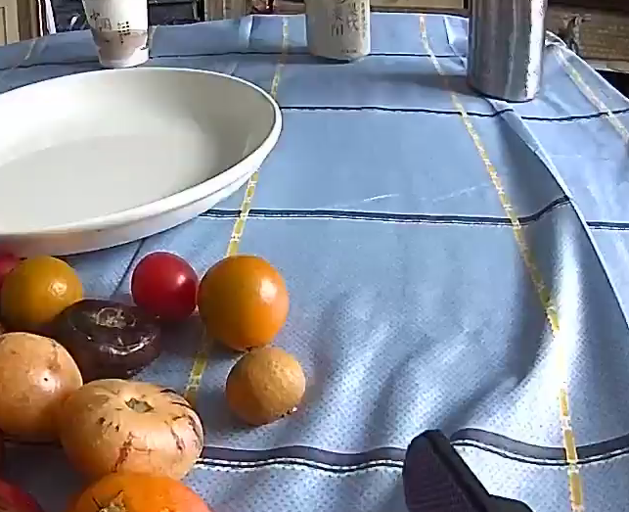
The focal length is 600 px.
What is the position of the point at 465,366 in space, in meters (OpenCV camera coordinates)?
(0.064, 0.045, 0.245)

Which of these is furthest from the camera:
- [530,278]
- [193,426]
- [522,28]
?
[522,28]

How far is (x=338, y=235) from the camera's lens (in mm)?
324

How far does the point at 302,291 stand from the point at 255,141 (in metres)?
0.118

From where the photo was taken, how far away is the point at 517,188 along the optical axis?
1.222 ft

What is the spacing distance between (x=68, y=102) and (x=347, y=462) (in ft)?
1.214

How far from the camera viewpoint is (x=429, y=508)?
0.338ft

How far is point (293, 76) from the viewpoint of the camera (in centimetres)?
54.0

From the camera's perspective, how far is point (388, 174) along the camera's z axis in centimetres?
38.4

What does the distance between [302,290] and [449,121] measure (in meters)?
0.240

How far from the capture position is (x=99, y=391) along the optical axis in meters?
0.179

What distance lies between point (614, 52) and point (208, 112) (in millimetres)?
1295

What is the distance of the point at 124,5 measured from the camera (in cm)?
55.0

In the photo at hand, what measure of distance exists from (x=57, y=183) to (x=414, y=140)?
24.9 cm

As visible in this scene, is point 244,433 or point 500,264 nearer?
point 244,433

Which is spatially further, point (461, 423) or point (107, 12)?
point (107, 12)

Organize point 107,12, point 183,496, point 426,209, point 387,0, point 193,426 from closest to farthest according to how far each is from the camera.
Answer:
point 183,496 → point 193,426 → point 426,209 → point 107,12 → point 387,0

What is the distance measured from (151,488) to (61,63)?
59.2cm

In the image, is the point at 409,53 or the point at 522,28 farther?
the point at 409,53

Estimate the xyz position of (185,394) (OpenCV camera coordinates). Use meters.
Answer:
(-0.050, 0.054, 0.228)

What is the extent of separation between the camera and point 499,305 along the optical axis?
0.278 meters

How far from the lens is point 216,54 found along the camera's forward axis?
608mm

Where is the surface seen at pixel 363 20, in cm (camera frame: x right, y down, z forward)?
(5.7, -22.9, 56.4)
